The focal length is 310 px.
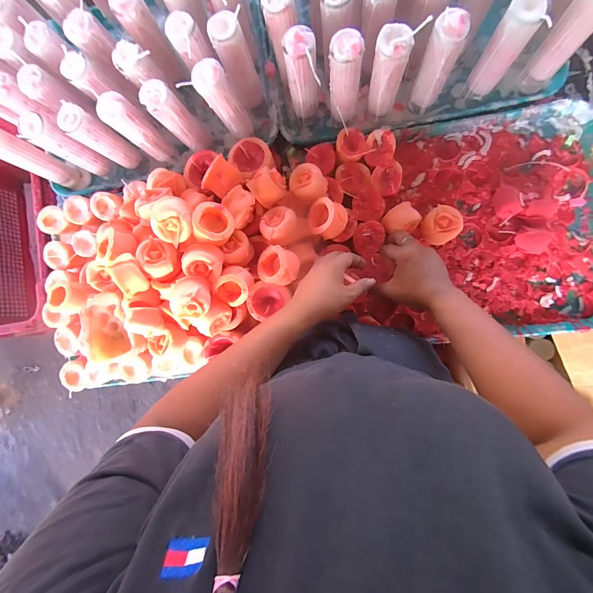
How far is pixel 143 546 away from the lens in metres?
0.161

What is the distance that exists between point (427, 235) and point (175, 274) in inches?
15.06

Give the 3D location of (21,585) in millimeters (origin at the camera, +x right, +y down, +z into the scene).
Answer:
(-144, 151, 163)

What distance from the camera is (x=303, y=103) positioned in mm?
471

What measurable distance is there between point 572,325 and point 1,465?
214.0cm

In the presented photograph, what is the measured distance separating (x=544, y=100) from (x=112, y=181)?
28.72 inches

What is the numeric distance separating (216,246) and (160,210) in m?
0.085

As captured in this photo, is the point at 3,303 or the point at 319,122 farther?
the point at 3,303

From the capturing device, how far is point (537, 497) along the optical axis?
0.167 meters

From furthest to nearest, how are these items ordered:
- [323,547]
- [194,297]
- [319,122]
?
[319,122] → [194,297] → [323,547]

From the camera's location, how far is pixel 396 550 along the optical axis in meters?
0.150

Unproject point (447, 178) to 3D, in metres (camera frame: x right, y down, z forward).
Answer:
(0.244, -0.191, 0.508)

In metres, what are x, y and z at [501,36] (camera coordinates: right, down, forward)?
(0.244, -0.310, 0.374)

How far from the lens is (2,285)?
889mm

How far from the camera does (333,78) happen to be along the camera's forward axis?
41.3 cm

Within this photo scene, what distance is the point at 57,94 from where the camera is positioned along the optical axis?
440 millimetres

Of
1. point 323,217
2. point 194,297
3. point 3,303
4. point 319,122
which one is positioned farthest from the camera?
point 3,303

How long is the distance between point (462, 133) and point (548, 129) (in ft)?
0.416

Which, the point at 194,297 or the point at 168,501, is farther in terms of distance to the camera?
the point at 194,297

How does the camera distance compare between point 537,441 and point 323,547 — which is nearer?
point 323,547

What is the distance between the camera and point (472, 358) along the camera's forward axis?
0.363 metres

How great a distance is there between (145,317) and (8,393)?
1582 millimetres

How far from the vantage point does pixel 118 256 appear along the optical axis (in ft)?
1.407
